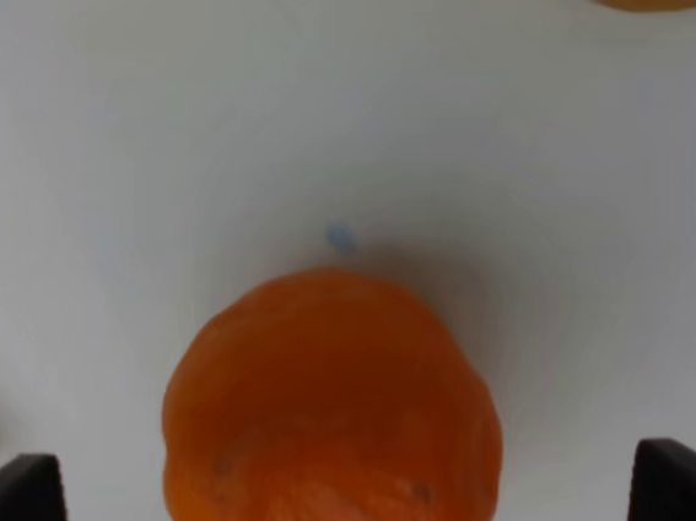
Under 2 inches from my fingertips to the orange fruit?
(A) Yes
(B) No
Answer: A
